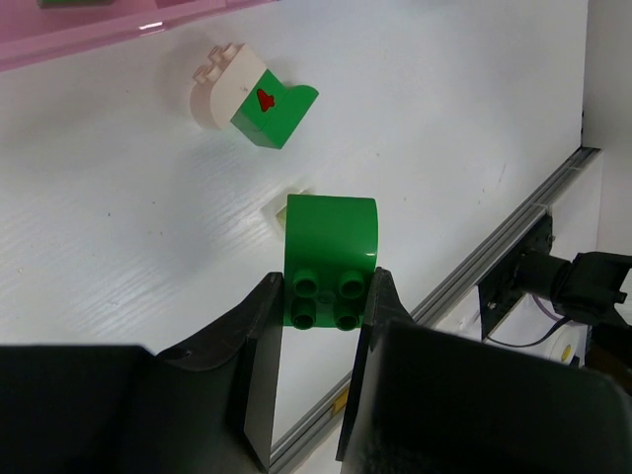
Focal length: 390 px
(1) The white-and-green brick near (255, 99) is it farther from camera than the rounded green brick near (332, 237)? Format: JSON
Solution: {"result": true}
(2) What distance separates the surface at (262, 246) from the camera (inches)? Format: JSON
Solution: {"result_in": 11.8}
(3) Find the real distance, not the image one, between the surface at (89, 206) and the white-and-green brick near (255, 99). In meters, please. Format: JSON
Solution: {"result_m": 0.115}
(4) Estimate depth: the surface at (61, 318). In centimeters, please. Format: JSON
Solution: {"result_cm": 22.7}
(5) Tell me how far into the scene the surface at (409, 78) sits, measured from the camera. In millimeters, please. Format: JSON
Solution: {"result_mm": 348}
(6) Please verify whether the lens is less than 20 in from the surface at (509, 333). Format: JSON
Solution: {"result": false}
